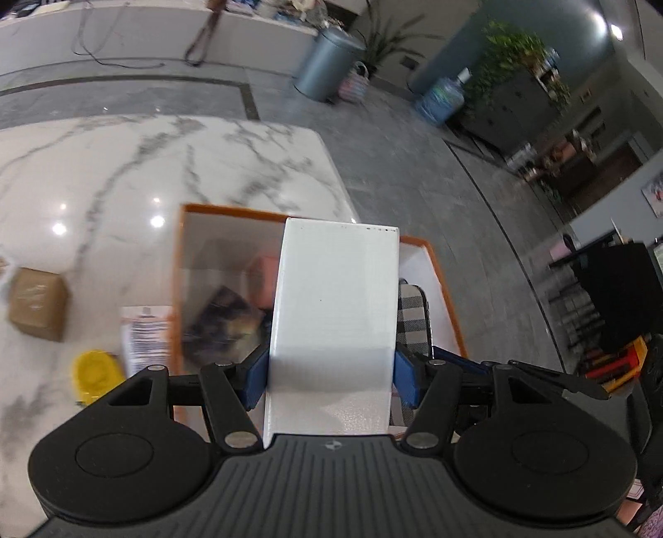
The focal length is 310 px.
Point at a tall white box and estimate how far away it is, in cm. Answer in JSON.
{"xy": [336, 298], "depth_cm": 13.7}
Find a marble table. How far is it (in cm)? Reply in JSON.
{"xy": [124, 166], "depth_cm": 34.4}
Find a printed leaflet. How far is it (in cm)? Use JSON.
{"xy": [145, 335], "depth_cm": 26.1}
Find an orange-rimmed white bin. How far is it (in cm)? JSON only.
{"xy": [439, 273], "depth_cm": 36.6}
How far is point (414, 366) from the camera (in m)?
0.11
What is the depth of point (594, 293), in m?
1.46
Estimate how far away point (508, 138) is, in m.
2.66
